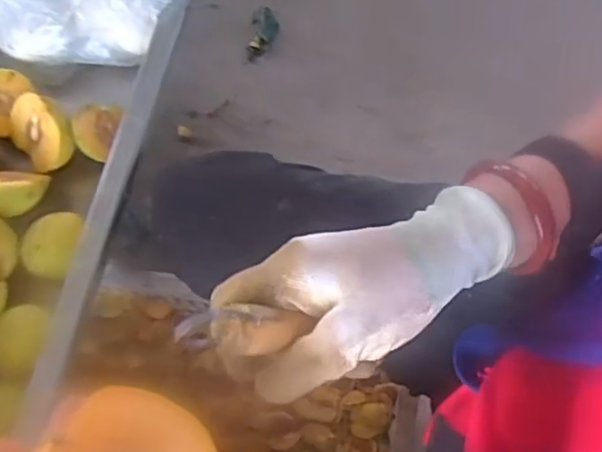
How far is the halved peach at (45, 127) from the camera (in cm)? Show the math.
Edge pixels: (41, 95), (41, 173)
Actual size ≈ 6.9 cm
Apparent size = 173 − 95 = 78 px
Focal length ≈ 640 px
Depth = focal length × actual size / apparent size = 640 × 6.9 / 78 = 56.6 cm
